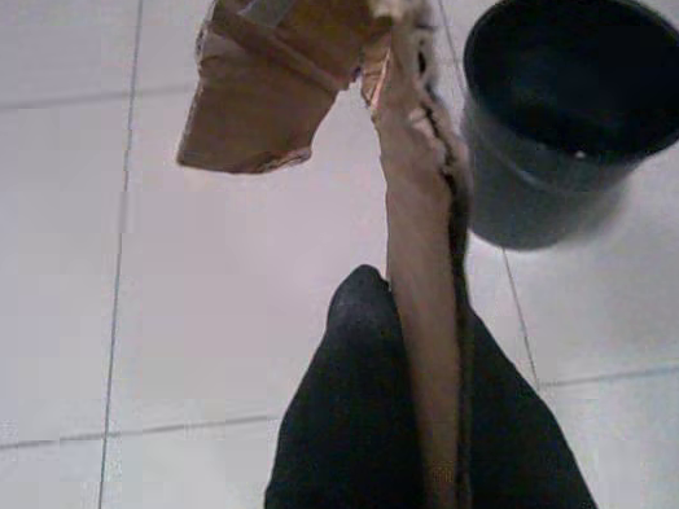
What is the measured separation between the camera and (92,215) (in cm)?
80.3

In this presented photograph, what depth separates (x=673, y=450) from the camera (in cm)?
63.0

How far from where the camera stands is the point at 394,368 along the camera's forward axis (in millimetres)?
66

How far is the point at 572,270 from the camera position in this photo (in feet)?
2.40

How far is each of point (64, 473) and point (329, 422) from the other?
73.0 centimetres

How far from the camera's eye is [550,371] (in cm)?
67.6

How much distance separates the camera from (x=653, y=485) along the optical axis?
0.61 meters

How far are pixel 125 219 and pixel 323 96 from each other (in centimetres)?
72.9

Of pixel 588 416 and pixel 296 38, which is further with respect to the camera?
pixel 588 416

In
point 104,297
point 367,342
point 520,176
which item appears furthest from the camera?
point 104,297

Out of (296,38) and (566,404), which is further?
(566,404)

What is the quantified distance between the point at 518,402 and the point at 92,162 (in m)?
0.90

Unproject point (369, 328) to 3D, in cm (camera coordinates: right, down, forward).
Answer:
(0.4, 1.0, 7.2)

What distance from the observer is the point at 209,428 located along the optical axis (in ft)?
2.20

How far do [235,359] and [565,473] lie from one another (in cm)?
67.2

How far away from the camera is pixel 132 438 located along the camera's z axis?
669 millimetres

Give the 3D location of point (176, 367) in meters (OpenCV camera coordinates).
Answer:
(-0.217, 0.150, 0.703)

